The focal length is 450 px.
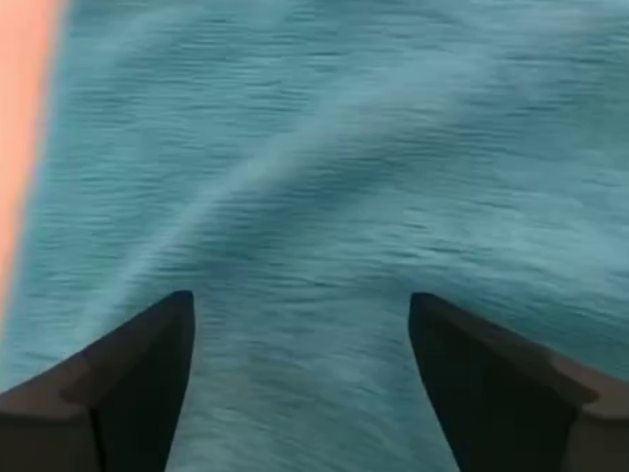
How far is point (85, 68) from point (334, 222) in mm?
92

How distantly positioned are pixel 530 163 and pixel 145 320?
0.358 ft

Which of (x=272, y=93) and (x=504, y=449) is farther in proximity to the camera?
(x=272, y=93)

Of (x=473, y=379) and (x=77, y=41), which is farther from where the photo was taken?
(x=77, y=41)

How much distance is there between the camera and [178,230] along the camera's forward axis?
12.4 centimetres

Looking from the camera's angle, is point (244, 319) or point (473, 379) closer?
point (473, 379)

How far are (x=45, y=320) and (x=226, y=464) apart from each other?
6.3 cm

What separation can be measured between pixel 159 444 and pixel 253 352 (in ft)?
0.14

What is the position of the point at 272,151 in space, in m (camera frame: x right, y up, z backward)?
(-0.012, 0.024, -0.129)

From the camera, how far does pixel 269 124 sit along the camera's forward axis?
13.1 cm

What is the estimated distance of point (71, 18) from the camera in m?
0.14

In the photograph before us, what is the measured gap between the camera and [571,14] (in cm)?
13.8

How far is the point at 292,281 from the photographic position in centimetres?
12.2

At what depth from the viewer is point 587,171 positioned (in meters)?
0.13

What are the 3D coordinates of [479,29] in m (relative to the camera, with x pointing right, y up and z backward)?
(0.048, 0.061, -0.138)

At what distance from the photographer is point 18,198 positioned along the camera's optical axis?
0.415 ft

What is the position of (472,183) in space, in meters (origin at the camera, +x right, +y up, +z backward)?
(0.043, 0.015, -0.130)

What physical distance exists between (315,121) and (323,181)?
18 millimetres

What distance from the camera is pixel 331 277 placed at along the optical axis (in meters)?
0.12

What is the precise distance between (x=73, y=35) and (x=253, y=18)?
0.06 metres

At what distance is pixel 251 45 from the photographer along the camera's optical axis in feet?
0.45
